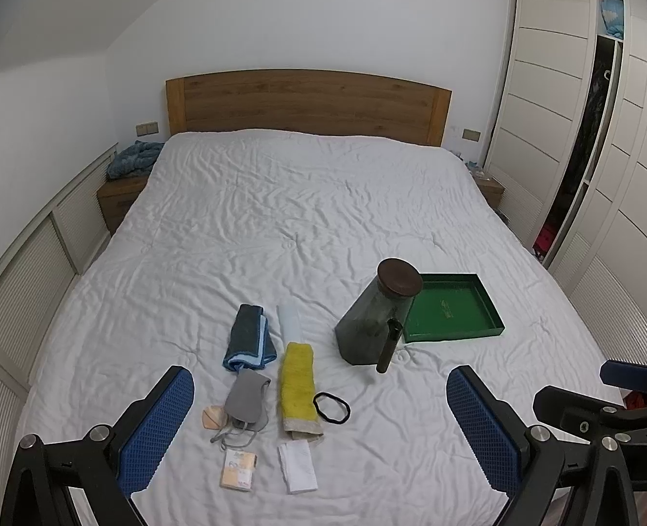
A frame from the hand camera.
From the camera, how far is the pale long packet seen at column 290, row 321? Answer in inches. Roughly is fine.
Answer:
26 inches
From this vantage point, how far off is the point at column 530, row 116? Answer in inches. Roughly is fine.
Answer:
57 inches
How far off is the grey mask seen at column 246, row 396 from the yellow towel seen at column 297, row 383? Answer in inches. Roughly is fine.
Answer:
4 inches
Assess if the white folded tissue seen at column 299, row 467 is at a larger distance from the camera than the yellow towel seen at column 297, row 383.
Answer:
no
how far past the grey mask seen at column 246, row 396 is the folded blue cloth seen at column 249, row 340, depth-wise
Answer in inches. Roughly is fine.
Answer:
4 inches
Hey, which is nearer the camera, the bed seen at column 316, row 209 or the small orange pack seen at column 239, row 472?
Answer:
the small orange pack
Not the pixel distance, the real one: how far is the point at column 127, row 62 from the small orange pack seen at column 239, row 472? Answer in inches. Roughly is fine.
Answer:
80 inches
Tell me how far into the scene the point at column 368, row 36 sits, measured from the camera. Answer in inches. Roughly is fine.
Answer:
54 inches
